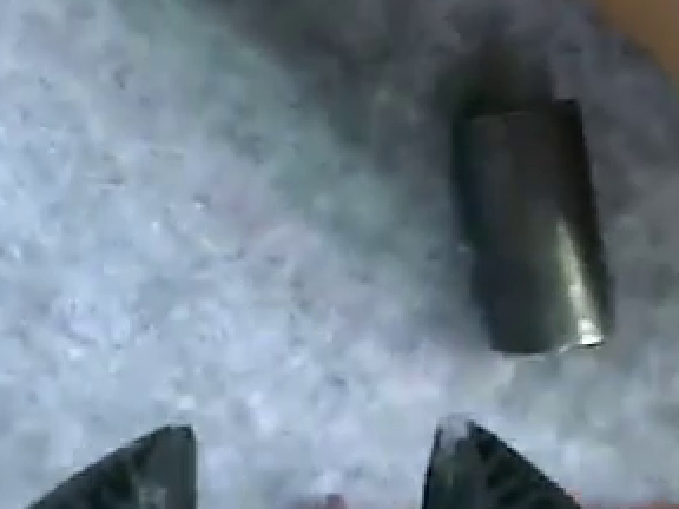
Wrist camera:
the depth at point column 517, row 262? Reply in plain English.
About 0.153 meters from the camera.
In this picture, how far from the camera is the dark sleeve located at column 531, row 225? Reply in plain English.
0.153 meters.
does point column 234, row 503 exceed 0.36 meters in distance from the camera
no
